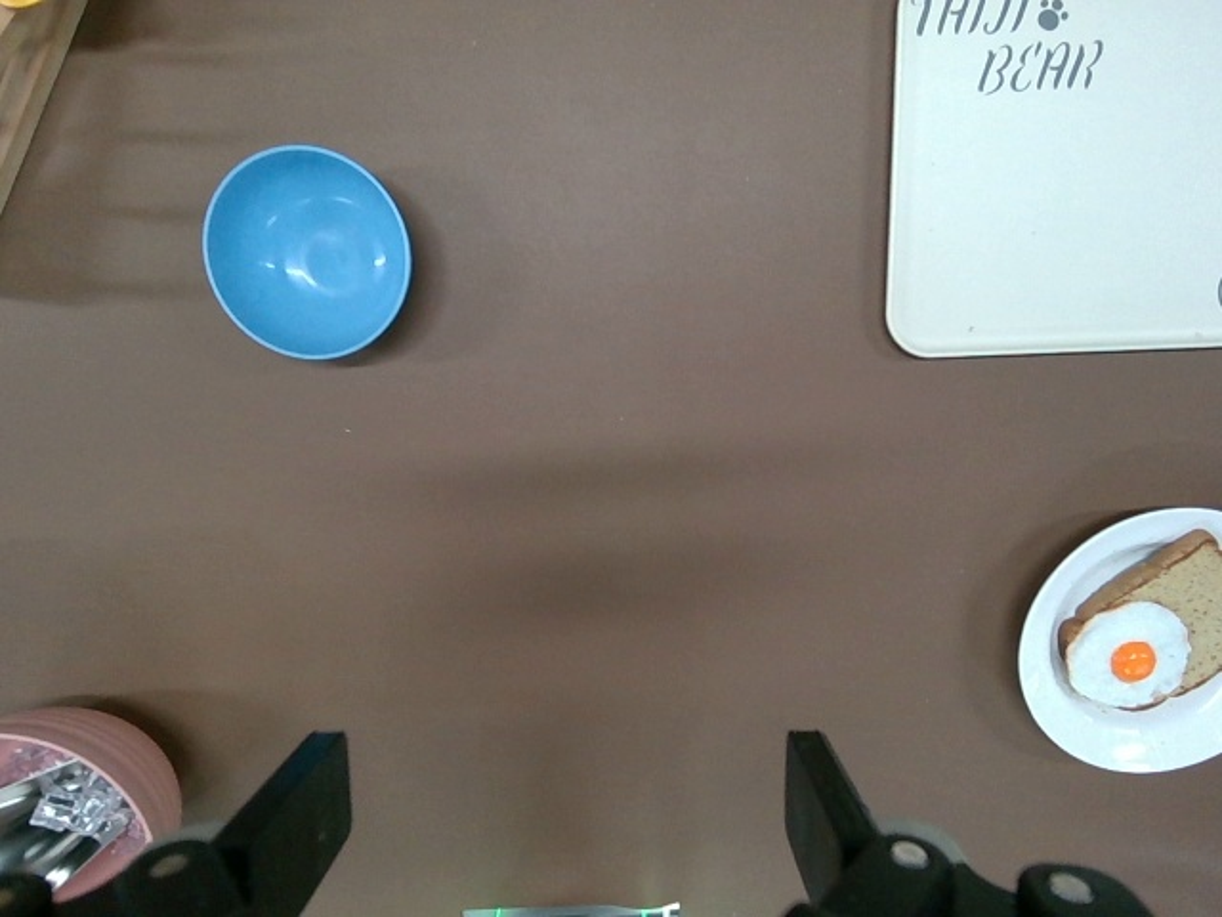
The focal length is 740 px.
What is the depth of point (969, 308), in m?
0.54
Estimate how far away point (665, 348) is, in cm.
54.2
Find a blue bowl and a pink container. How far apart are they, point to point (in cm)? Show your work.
Blue bowl: pixel (308, 249), depth ≈ 51.6 cm
Pink container: pixel (104, 740), depth ≈ 54.5 cm
Offset across the image ≈ 39.2 cm
Depth offset = 54.5 - 51.6 = 2.9 cm
Distance = √(offset across the image² + depth offset²) = √(39.2² + 2.9²) = 39.3 cm
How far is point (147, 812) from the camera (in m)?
0.54
